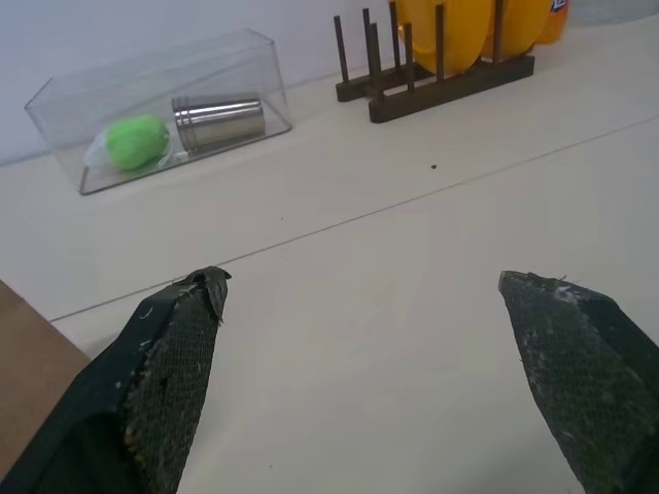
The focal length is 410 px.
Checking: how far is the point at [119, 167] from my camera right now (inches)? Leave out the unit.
16.2
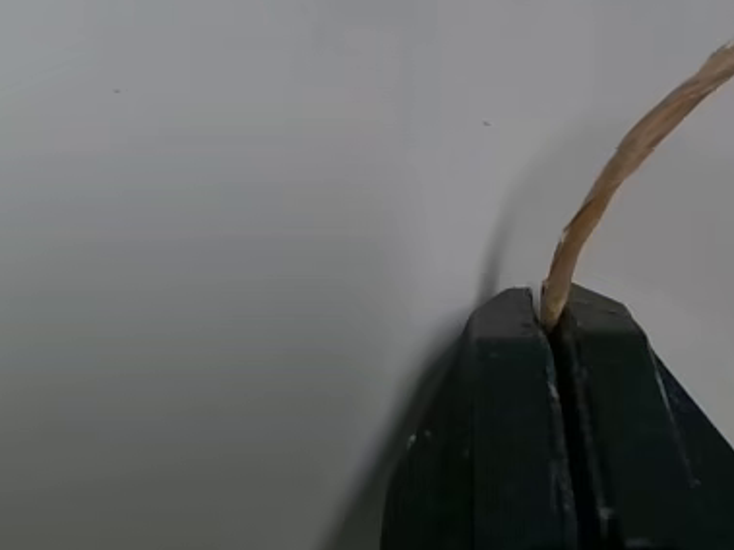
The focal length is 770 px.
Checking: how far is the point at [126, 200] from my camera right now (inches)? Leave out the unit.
3.4
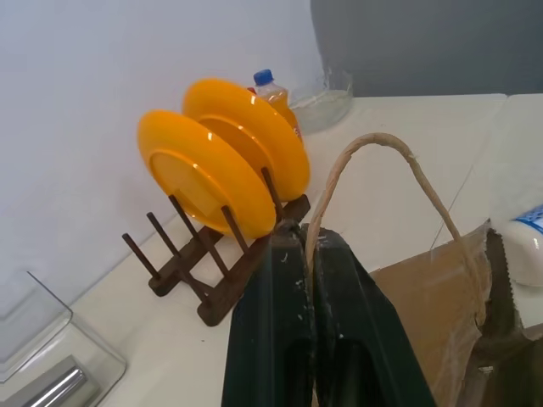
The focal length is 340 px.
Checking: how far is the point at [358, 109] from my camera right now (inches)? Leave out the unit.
26.9
